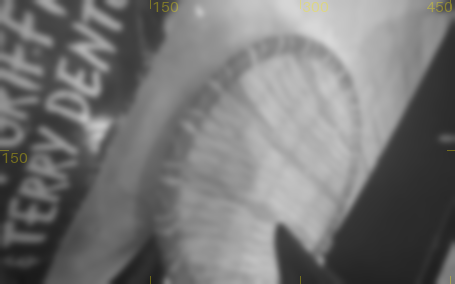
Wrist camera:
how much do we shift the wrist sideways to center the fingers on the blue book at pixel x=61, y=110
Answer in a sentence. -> Relative to the jaws, the side-to-side position of the blue book at pixel x=61, y=110 is 4.5 cm left.
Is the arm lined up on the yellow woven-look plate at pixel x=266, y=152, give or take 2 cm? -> No.
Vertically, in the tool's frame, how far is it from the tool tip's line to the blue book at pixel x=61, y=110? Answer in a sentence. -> According to the wrist camera, the blue book at pixel x=61, y=110 sits relative to the claw's center line at 7.5 cm up.
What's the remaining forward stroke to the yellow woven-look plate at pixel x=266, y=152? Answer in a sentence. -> Along the gripper's pointing direction, the yellow woven-look plate at pixel x=266, y=152 lies ahead of the fingertips by 4.4 cm.
